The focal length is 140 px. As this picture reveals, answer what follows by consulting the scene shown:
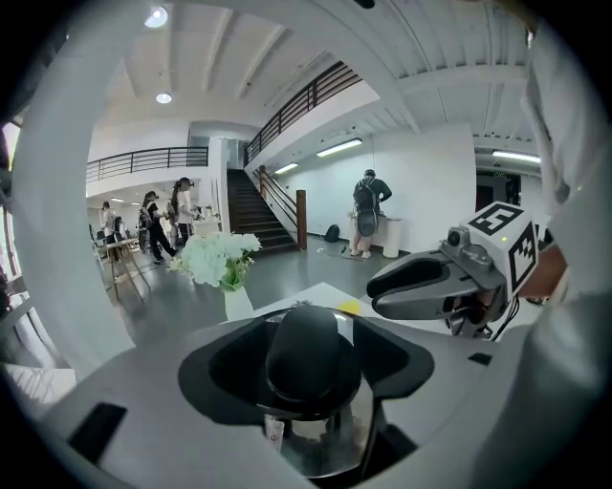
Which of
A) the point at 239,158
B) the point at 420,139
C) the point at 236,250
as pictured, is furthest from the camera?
the point at 239,158

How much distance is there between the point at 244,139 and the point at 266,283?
7417 mm

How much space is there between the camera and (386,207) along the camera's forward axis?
278.0 cm

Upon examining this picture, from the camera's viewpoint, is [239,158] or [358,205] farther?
[239,158]

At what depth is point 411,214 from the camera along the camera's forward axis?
7.899 ft

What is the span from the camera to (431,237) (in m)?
2.187

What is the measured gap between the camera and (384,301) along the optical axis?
0.419ft

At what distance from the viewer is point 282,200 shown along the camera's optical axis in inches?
134.17

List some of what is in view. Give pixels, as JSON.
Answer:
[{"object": "black knob", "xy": [308, 349]}]

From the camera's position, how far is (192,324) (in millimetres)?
1052

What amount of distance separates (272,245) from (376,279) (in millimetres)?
2896

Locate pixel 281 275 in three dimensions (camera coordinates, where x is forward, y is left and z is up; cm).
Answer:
(201.6, 38.5, -40.8)

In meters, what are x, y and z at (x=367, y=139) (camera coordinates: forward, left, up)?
(2.719, -1.342, 2.449)

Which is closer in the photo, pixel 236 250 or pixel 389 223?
pixel 236 250

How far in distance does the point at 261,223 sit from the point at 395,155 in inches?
129.51

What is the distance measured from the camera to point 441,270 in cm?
14.0

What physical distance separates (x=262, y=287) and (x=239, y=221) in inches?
82.30

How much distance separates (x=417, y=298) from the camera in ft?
0.367
